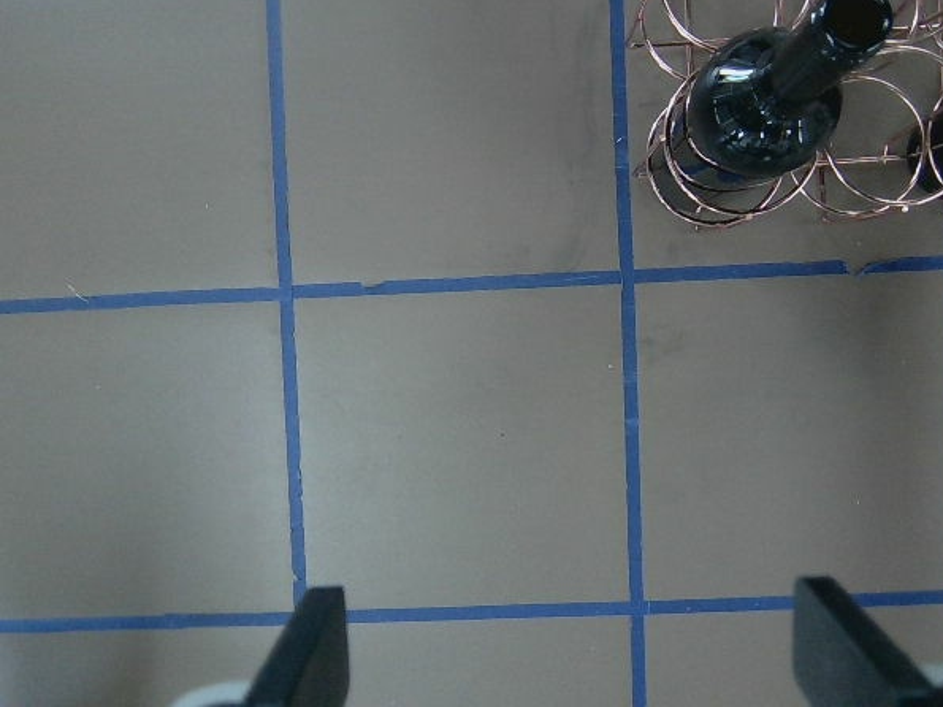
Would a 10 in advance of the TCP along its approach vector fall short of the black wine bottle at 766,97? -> No.
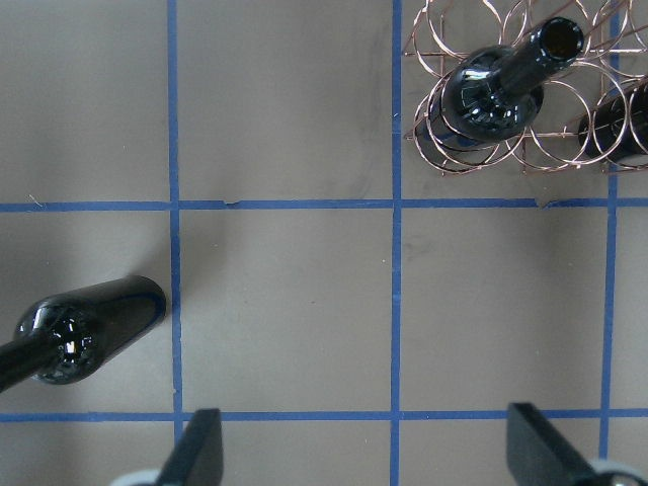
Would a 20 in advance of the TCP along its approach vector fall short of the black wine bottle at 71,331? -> No.
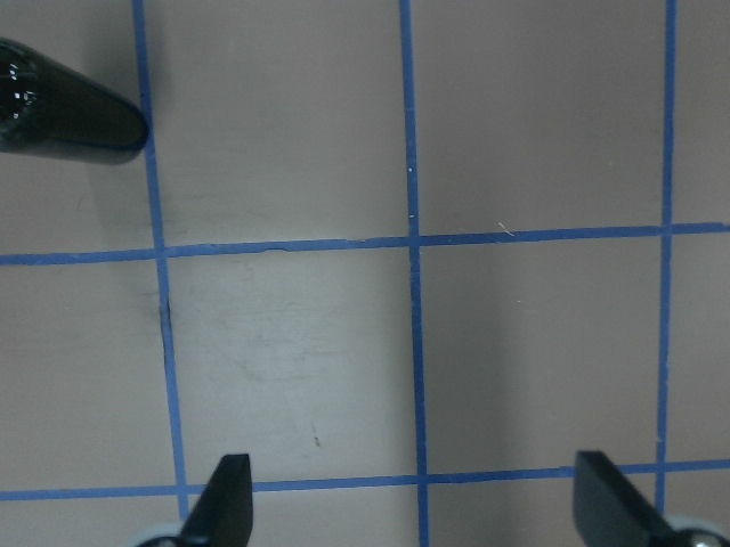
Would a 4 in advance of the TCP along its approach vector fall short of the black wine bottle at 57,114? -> Yes.
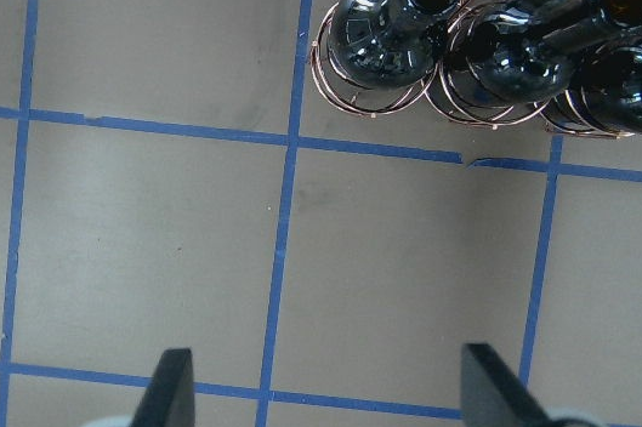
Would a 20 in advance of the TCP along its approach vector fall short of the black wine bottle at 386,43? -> No.
